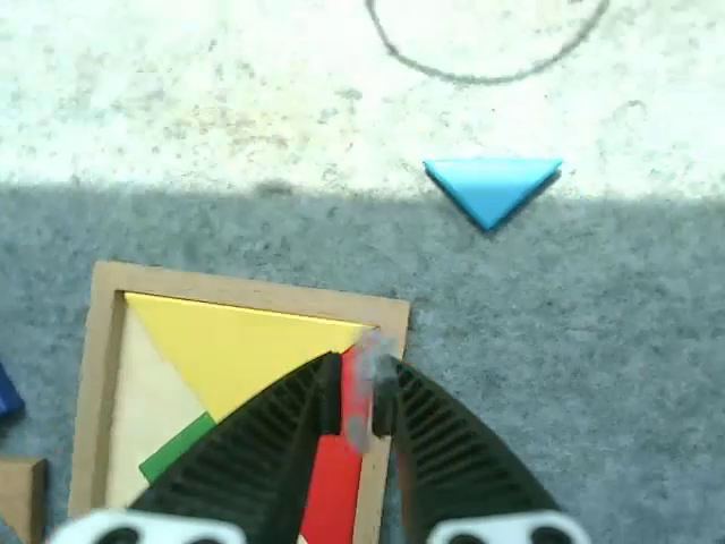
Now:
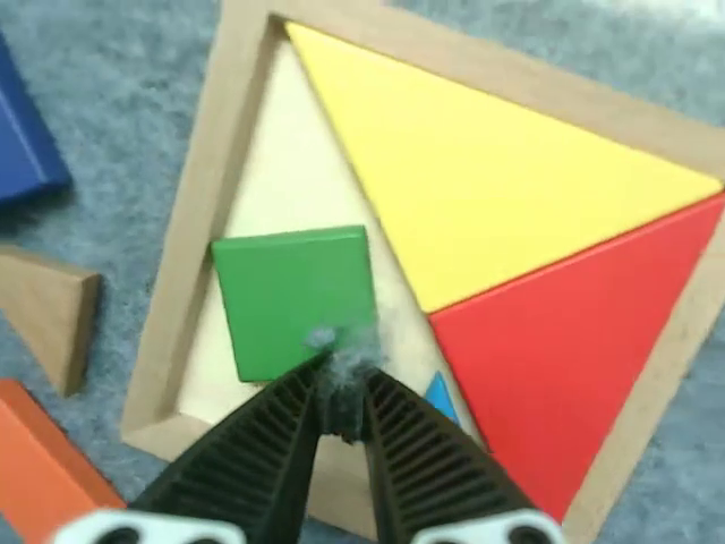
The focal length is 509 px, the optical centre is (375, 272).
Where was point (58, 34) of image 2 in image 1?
[7, 319]
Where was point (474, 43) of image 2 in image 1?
[223, 281]
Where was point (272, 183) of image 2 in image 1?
[136, 379]
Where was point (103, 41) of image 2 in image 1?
[33, 318]
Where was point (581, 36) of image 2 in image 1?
[291, 259]
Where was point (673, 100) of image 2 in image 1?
[352, 281]
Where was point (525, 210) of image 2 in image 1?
[275, 365]
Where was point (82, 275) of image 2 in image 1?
[33, 462]
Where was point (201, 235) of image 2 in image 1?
[95, 421]
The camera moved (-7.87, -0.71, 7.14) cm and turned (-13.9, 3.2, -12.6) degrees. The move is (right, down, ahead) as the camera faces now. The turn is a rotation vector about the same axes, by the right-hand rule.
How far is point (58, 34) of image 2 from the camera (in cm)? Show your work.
Match in image 1: (7, 319)
Lens distortion: small
Corrected for the turn = (7, 319) rotated by (13.9, -3.2, 12.6) degrees = (-37, 104)
Disparity in x = -37 - 58 = -95 px
Pixels from centre = -37 - 375 = -412 px
Depth = (focal length * move right - pixels from centre * move ahead) / disparity = (509 * (-7.87) - (-412) * 7.14) / (-95) = (-4005.83 - (-2941.68)) / (-95) = -1064.15 / (-95) = 11.2 cm
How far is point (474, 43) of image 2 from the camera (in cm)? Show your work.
Match in image 1: (223, 281)
Lens distortion: small
Corrected for the turn = (223, 281) rotated by (13.9, -3.2, 12.6) degrees = (202, 116)
Disparity in x = 202 - 474 = -272 px
Pixels from centre = 202 - 375 = -173 px
Depth = (focal length * move right - pixels from centre * move ahead) / disparity = (509 * (-7.87) - (-173) * 7.14) / (-272) = (-4005.83 - (-1235.22)) / (-272) = -2770.61 / (-272) = 10.2 cm
